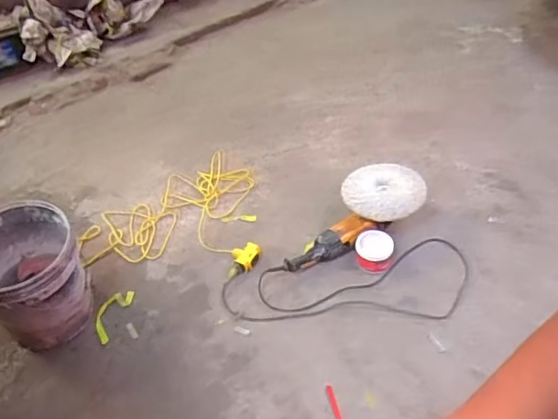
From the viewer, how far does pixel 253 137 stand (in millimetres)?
2071

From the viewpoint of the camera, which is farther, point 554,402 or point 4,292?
point 4,292

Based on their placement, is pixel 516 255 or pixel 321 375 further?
pixel 516 255

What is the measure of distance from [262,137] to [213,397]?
102.2 cm

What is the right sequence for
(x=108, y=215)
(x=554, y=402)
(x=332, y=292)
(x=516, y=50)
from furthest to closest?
(x=516, y=50)
(x=108, y=215)
(x=332, y=292)
(x=554, y=402)

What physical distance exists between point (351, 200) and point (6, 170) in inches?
50.77

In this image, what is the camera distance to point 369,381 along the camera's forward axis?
4.705 feet

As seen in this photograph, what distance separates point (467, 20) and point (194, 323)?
6.497 feet

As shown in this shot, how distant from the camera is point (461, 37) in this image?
8.581ft

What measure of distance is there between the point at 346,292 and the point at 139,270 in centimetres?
63.4

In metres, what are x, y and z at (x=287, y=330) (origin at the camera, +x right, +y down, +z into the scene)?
(0.022, 0.338, 1.544)

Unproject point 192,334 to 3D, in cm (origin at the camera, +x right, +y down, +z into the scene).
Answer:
(-24.1, 34.9, 153.1)

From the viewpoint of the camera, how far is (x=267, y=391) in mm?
1422

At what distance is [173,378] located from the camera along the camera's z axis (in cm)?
143.7

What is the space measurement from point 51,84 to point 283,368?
1.52 m

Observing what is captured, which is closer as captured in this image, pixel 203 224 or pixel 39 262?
pixel 39 262

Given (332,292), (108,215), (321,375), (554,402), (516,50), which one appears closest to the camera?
(554,402)

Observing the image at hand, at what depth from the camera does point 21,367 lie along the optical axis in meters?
1.45

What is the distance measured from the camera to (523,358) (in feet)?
1.19

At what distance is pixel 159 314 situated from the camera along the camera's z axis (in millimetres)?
1597

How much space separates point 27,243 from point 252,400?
76.1cm

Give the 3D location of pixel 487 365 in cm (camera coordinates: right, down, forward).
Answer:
(53.7, 40.2, 145.5)

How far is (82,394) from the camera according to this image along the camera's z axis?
4.781ft
